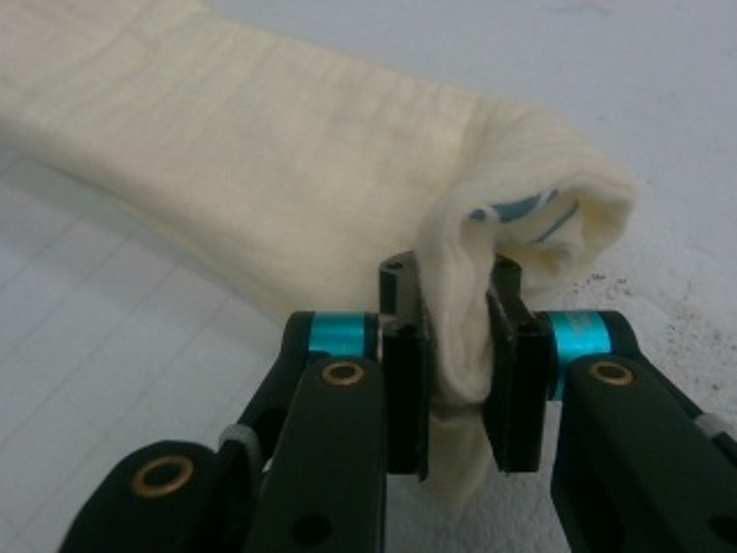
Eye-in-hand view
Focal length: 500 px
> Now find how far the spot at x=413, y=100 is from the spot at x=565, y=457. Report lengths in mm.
93 mm or so.
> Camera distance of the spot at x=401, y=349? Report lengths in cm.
That's 7.5 cm.
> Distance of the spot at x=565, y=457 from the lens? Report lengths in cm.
It's roughly 7.0 cm from the lens.
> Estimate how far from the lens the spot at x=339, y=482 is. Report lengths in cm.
It's 5.0 cm away.
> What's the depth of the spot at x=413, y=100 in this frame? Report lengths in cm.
The spot at x=413, y=100 sits about 12.7 cm away.
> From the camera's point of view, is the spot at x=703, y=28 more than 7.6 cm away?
yes
